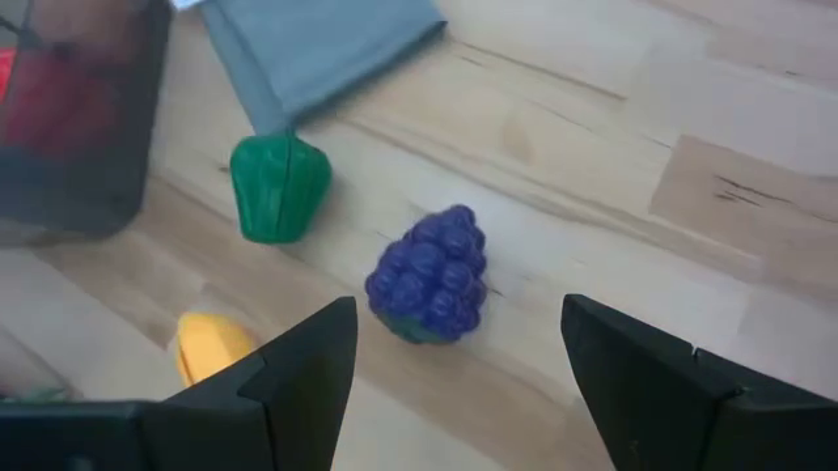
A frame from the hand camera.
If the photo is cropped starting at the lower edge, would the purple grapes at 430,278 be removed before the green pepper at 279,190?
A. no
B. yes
B.
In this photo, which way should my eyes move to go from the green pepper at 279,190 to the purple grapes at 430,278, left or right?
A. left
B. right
B.
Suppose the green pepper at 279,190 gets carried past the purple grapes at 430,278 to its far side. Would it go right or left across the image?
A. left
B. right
B.
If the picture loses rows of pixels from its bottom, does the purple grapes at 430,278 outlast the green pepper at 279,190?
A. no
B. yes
A.
